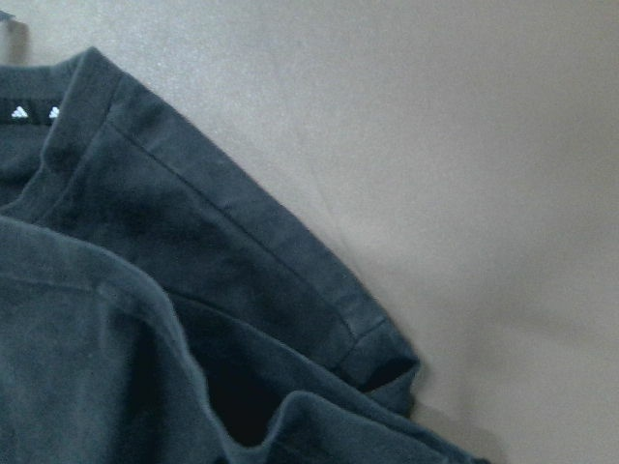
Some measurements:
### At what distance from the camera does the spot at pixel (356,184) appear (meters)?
Somewhere near 0.162m.

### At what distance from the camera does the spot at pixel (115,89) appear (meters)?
Somewhere near 0.165m.

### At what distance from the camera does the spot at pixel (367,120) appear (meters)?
Somewhere near 0.163m.

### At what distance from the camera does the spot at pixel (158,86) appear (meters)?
Somewhere near 0.180m.

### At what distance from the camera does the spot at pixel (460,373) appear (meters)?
Somewhere near 0.151m.

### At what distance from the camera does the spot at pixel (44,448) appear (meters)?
Somewhere near 0.168m.

